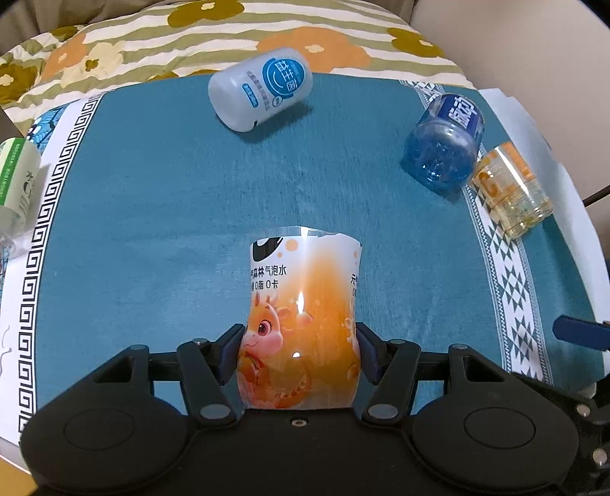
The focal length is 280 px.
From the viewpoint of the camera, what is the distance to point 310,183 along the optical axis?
0.222 m

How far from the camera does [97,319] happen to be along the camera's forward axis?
169 mm

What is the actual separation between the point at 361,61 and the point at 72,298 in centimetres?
77.2

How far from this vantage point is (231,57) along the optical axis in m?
0.549

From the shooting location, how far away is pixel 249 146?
229 millimetres

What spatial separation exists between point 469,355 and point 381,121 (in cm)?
25.1

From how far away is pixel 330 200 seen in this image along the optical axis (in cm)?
21.9

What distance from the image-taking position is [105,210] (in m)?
0.197

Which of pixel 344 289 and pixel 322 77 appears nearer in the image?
pixel 344 289

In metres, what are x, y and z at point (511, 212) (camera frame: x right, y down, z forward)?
(0.194, -0.048, 0.205)

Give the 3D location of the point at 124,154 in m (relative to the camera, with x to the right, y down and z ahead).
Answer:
(-0.164, -0.104, 0.216)

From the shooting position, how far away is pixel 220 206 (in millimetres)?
207

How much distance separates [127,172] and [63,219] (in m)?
0.077

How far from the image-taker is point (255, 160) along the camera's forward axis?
22.5 centimetres

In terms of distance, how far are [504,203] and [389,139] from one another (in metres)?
0.129

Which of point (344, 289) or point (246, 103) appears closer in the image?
point (344, 289)

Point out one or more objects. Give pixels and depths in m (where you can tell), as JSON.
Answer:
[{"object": "blue clear cup", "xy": [444, 143]}, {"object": "yellow clear cup", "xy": [511, 189]}, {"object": "floral quilt", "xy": [229, 38], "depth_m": 0.577}, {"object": "blue cloth", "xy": [153, 210], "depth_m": 0.201}, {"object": "green-white bottle", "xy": [15, 179]}, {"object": "white-and-blue cup", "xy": [261, 94], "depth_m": 0.191}]

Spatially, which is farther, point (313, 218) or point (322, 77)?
point (322, 77)
